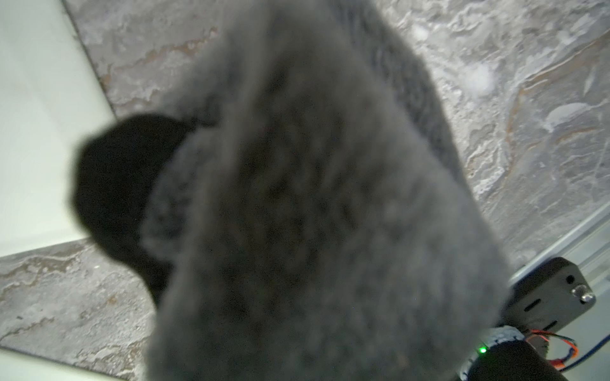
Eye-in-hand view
camera range to point column 63, row 315 (meters): 0.151
point column 156, row 23 observed depth (meters): 0.105
3D dist point column 97, row 356 to point column 174, row 81 (meters): 0.205
